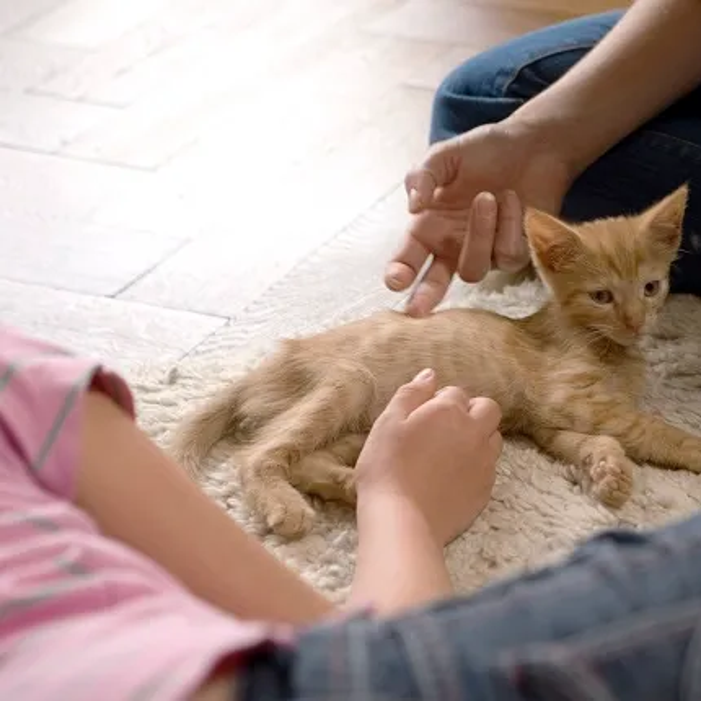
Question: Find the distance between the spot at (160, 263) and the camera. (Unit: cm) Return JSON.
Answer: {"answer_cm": 150}

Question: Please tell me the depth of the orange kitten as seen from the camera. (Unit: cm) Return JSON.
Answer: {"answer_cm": 127}

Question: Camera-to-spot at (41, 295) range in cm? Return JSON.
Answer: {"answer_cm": 145}

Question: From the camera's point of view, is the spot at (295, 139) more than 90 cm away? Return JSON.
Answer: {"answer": true}

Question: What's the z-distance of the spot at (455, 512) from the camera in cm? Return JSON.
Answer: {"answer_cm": 116}

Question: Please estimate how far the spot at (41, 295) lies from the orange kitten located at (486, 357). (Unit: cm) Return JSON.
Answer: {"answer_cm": 38}

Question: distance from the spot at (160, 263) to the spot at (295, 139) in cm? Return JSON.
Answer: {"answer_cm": 24}

